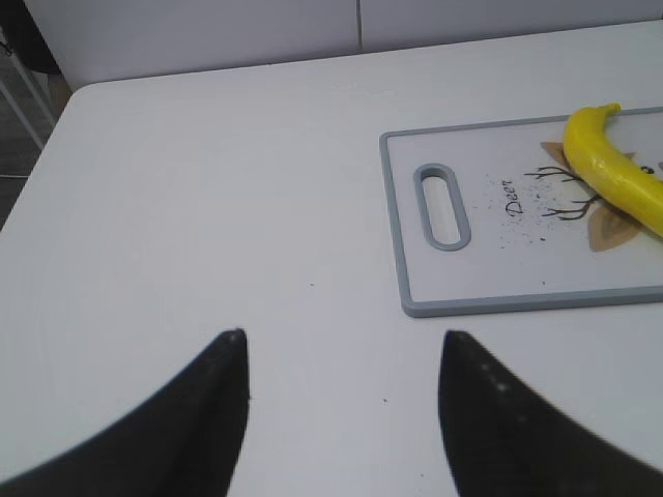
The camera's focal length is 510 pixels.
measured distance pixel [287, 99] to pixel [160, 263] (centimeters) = 26.5
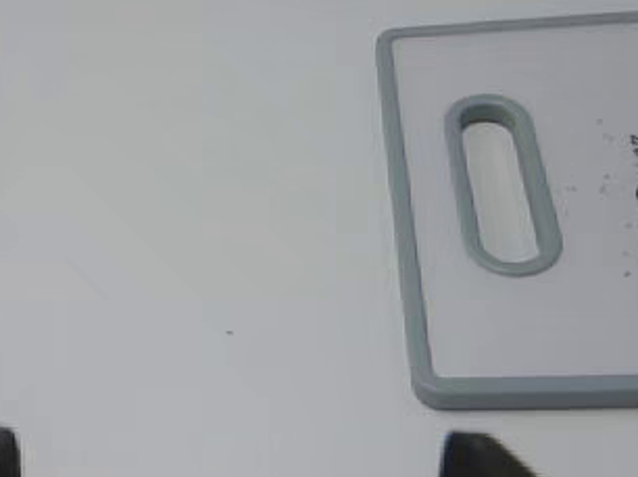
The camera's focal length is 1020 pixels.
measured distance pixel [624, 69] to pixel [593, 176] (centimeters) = 7.5
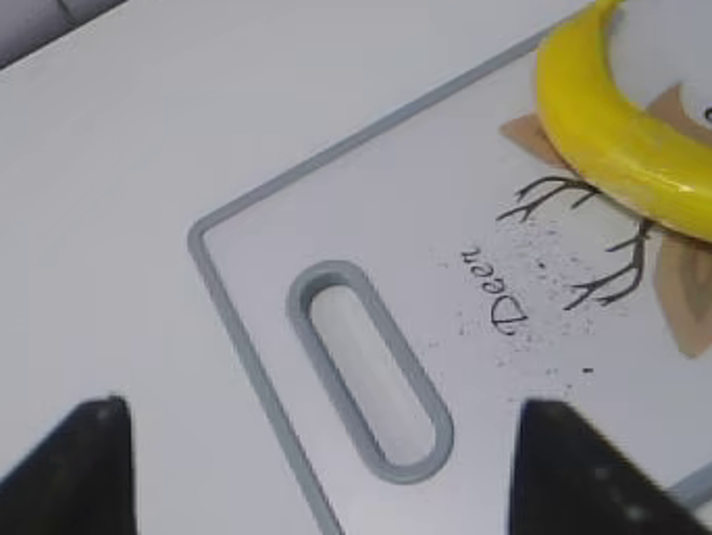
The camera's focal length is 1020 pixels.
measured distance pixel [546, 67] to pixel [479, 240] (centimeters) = 8.9
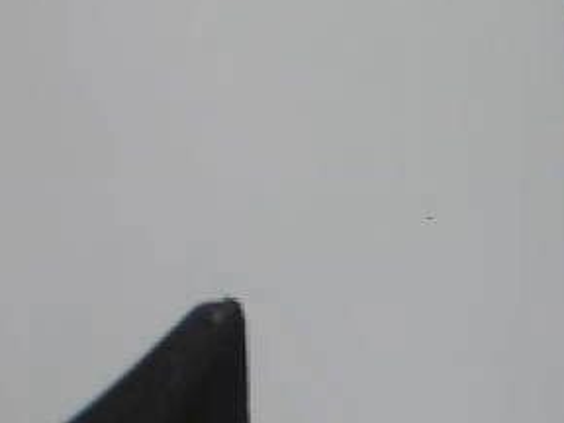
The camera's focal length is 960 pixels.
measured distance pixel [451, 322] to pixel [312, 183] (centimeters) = 10.0
